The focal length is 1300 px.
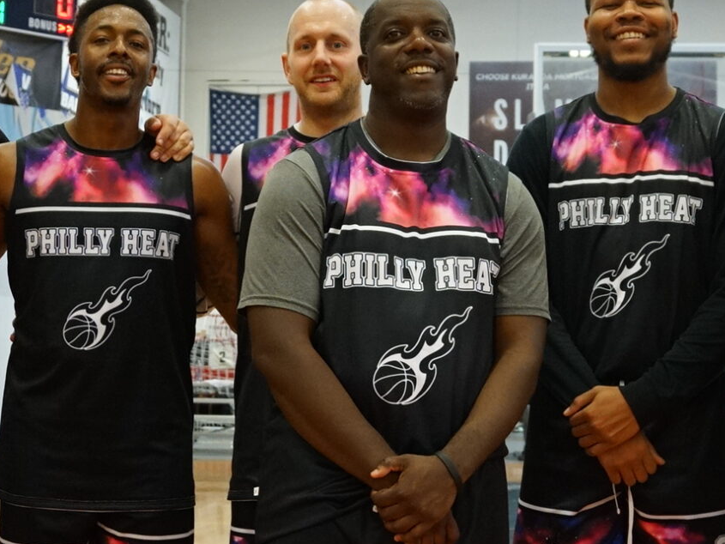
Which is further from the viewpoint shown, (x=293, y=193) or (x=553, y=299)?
(x=553, y=299)

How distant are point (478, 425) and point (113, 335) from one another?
908mm

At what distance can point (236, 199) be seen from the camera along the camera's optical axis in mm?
3077

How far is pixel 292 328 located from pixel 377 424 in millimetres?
205

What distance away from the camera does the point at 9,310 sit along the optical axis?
1517 cm

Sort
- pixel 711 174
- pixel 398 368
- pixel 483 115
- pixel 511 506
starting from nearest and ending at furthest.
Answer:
pixel 398 368
pixel 711 174
pixel 511 506
pixel 483 115

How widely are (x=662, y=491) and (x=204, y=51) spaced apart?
17042 mm

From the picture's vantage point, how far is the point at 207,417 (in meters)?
13.2

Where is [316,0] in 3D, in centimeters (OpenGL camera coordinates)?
(-10, 63, -307)

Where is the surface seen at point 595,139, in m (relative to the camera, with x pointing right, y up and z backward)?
(0.48, 0.27, -2.63)

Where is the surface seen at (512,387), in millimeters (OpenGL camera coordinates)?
(247, -189, -2130)

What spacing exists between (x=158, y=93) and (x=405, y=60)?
51.5ft

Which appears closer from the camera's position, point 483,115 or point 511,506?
point 511,506

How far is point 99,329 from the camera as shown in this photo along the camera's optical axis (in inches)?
106

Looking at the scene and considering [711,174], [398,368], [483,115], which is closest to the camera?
[398,368]

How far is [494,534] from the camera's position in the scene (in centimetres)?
213

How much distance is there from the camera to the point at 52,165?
2.78 m

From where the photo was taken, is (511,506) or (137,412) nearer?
(137,412)

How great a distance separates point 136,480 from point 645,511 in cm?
99

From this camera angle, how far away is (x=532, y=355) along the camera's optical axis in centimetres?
218

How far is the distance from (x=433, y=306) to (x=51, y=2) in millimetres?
10687

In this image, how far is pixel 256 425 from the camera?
2.74m

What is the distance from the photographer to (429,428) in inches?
82.6
